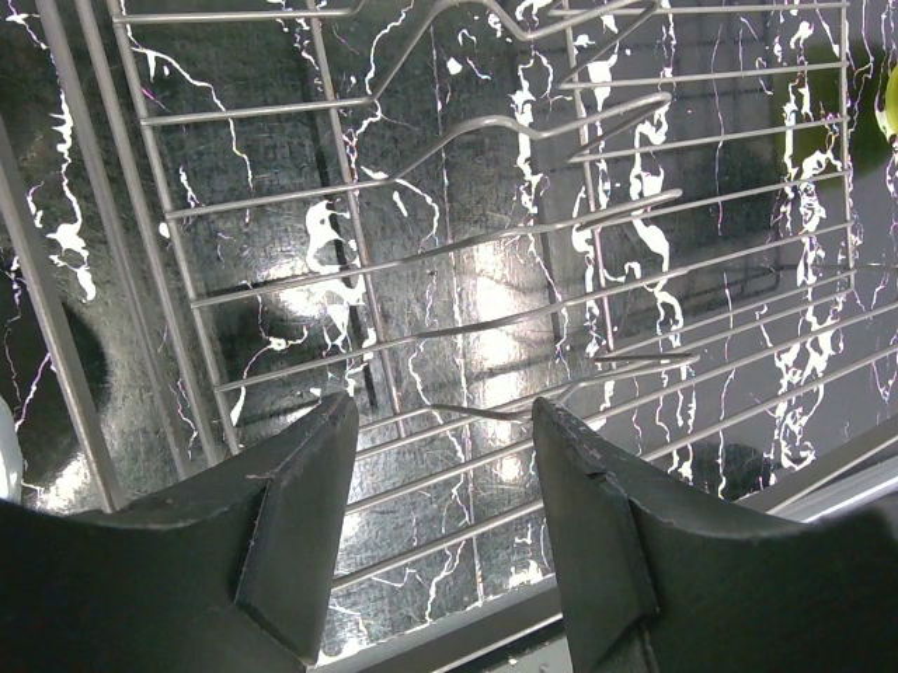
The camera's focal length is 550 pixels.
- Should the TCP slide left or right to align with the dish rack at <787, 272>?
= right
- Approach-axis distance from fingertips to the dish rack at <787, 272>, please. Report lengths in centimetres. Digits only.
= 17.5
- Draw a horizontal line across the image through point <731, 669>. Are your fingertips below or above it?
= above
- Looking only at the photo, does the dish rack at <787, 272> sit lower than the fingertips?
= no
